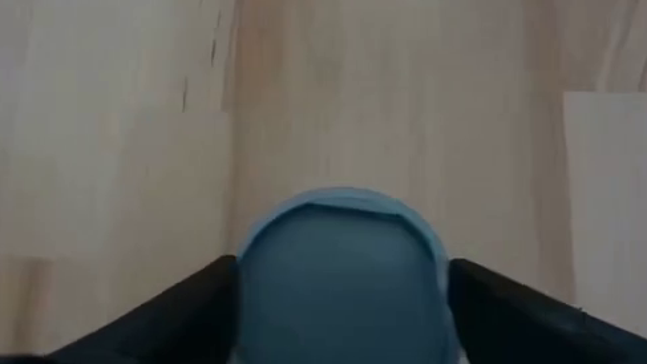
Q1. how about the spot at (409, 52), is it farther than 30 cm from the camera
Return a boolean.
A1. false

Q2. How far does the spot at (537, 259) lie from the point of view of this shot?
A2. ~16.8 cm

Q3. Find the depth of the spot at (371, 71).
A3. ~18.5 cm

Q4. How far into the scene is the spot at (634, 68), counting from the camera?
A4. ~18.7 cm

Q5. How far does the spot at (634, 68) sit from the spot at (409, 52)?
A5. ~9.6 cm

Q6. Order the spot at (497, 348) and the spot at (109, 133) by distance to the camera: which is closest?
A6. the spot at (497, 348)

